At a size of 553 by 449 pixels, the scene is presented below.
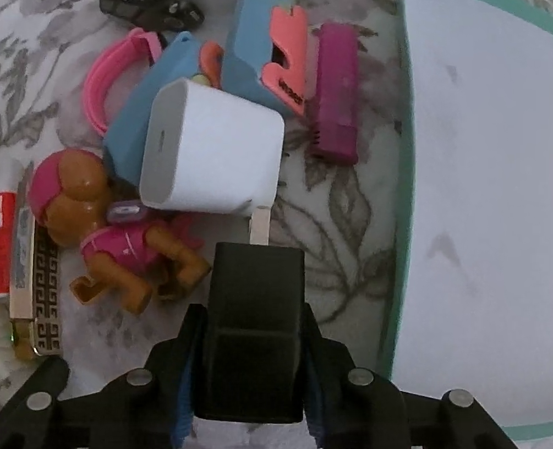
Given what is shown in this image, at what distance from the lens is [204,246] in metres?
0.131

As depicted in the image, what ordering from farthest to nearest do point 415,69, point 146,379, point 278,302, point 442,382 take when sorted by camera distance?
1. point 415,69
2. point 442,382
3. point 278,302
4. point 146,379

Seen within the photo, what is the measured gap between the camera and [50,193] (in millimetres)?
104

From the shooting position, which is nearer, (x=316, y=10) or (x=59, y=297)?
(x=59, y=297)

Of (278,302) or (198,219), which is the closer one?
(278,302)

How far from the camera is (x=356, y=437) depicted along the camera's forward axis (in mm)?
64

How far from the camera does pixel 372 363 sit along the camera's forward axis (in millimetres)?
119

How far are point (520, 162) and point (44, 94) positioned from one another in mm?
267

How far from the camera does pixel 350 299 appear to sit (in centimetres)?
12.6

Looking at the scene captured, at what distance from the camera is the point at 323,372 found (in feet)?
0.262

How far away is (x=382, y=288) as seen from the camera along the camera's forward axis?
0.127m

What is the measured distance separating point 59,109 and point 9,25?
153 mm

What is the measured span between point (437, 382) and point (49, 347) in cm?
16.1

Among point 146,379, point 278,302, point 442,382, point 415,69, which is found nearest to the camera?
point 146,379

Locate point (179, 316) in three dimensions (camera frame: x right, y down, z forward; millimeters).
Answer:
(-38, 36, 126)

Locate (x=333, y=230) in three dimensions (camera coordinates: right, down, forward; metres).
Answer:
(0.023, 0.003, 0.134)

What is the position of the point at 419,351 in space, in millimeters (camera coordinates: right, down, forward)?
(57, 49, 118)

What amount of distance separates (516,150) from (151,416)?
18.6 cm

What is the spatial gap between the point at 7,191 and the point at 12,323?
2.58 inches

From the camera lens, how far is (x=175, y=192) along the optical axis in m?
0.094

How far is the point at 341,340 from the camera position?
12.2 cm

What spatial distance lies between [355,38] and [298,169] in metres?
0.079

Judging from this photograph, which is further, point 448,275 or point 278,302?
point 448,275
